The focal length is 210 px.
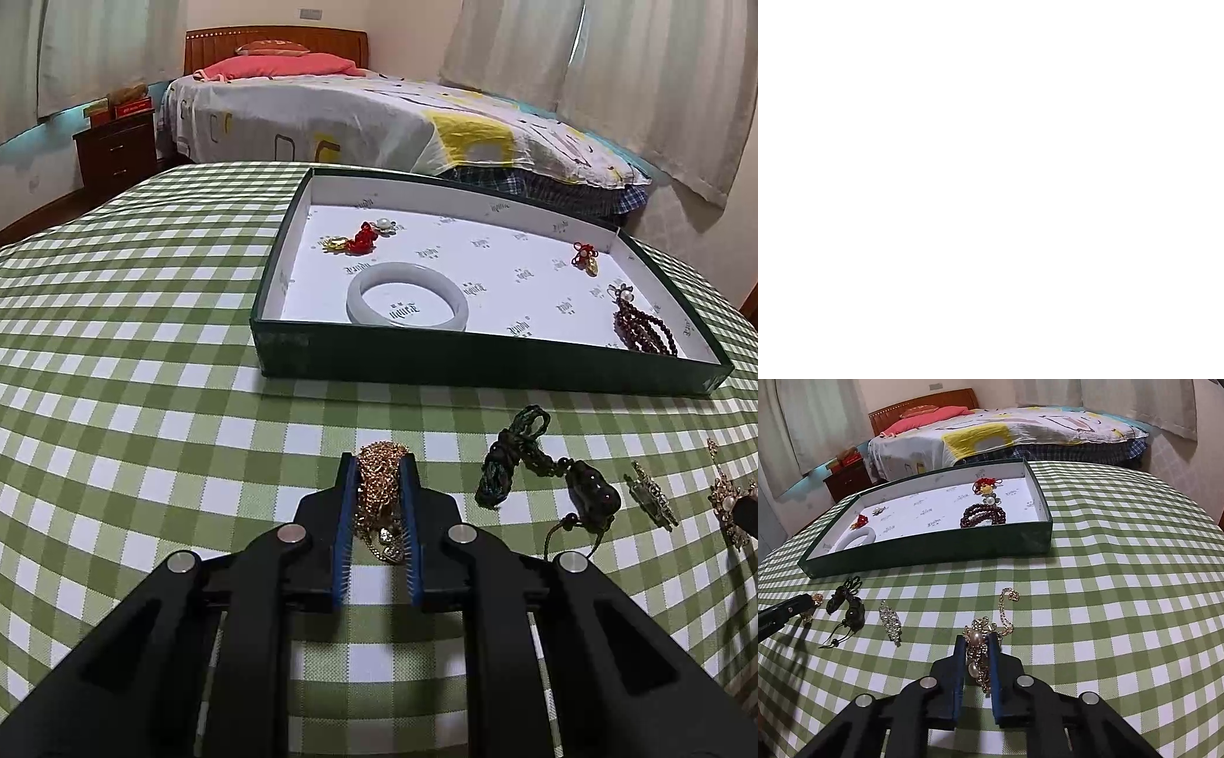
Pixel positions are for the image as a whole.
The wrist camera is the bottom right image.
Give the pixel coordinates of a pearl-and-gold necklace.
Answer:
[978, 645]

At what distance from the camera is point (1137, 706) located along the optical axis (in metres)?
0.087

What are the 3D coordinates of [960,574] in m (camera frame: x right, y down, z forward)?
(-0.027, 0.005, 0.190)

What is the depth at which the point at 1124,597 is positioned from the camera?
147 millimetres

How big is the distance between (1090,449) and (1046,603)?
3.086 ft

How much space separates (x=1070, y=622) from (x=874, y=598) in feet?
0.573

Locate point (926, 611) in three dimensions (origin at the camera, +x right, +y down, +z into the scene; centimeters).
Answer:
(-5.2, 3.4, 16.4)

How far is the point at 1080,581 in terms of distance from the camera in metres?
0.167

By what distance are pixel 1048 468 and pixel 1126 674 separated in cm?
42.1

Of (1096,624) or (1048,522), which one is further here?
(1048,522)

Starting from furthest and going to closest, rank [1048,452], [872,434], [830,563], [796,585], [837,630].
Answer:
[872,434], [1048,452], [796,585], [830,563], [837,630]

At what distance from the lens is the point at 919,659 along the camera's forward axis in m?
0.134

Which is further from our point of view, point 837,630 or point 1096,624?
point 837,630

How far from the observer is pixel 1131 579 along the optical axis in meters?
0.159

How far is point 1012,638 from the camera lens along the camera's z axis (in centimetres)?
13.8

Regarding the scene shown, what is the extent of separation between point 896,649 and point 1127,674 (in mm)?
167

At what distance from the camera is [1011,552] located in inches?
7.61

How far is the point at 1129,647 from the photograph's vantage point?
117mm
